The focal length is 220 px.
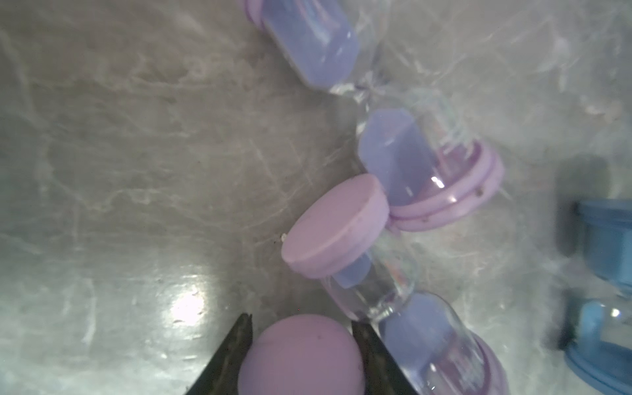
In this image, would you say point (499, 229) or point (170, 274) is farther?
point (499, 229)

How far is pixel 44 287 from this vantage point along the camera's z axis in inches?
3.44

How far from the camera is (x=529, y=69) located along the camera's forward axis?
119mm

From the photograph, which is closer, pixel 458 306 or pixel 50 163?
pixel 50 163

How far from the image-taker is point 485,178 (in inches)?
2.68

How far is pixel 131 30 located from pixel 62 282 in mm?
97

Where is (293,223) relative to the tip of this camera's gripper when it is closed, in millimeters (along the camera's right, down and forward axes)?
(-6, -40, 8)

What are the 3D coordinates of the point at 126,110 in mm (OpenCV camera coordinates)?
(-70, -32, 86)

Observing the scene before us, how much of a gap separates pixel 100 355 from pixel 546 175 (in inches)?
9.59

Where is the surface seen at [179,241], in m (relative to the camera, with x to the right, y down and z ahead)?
(-0.054, 0.017, 0.095)

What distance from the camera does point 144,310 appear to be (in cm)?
9.5

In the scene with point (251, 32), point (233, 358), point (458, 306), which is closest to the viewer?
point (233, 358)

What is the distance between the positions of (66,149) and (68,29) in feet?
0.13

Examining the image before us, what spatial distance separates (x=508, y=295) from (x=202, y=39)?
0.674 ft

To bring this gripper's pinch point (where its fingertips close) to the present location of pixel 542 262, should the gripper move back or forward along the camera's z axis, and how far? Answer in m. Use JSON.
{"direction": "forward", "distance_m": 0.040}

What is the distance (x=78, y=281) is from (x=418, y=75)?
0.566ft

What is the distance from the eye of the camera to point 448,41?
4.27 inches

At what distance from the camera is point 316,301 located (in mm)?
110

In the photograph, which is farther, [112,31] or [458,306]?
[458,306]

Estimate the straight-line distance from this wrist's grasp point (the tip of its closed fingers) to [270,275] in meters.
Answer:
0.03

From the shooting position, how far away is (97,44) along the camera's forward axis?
0.08 m

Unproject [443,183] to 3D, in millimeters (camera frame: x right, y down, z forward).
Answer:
(43, -4, 69)

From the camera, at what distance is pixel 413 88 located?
0.11 m

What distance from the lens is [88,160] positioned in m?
0.09

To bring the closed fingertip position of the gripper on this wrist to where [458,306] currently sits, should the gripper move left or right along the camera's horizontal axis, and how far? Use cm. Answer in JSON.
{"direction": "right", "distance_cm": 8.8}

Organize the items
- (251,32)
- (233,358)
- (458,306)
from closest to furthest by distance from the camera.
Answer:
(233,358), (251,32), (458,306)

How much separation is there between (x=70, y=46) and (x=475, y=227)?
19.8 cm
